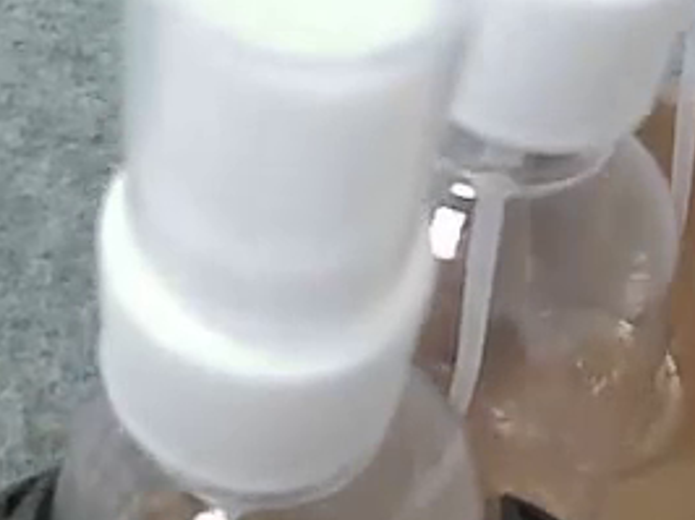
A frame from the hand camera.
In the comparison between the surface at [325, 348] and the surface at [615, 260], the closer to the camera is the surface at [325, 348].
